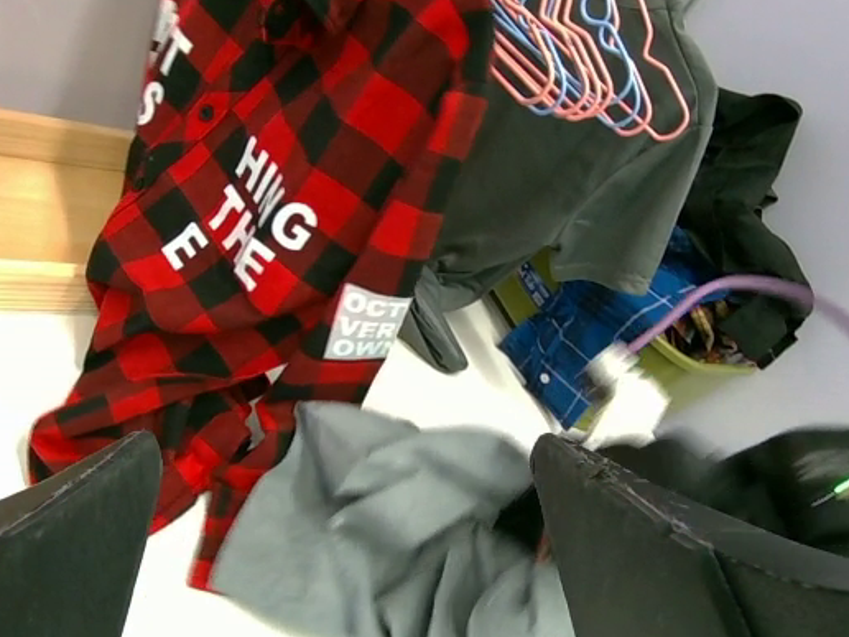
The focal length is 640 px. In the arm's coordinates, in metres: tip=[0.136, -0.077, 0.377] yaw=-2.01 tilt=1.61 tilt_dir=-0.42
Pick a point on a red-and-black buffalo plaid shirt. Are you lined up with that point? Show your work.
Red-and-black buffalo plaid shirt: at (347, 178)
Spot straight below the gripper: below the picture
Offset right in the picture ≈ 0.031 m
Offset up in the picture ≈ 0.264 m
Picture right, in the arm's axes = (cos(yaw), sin(yaw)) = (cos(-2.01), sin(-2.01)) = (-0.425, -0.905)
Picture up, in the arm's axes = (-sin(yaw), cos(yaw)) = (0.905, -0.425)
Move = offset right × picture right + offset up × picture up = 0.031 × (-0.425, -0.905) + 0.264 × (0.905, -0.425) = (0.226, -0.140) m
Target = tip + move = (0.136, -0.077) + (0.226, -0.140) = (0.362, -0.217) m
Distance to move = √(0.226² + (-0.140)²) = 0.266 m
Lined up (within 0.02 m)? 0.266 ≥ 0.02, so no
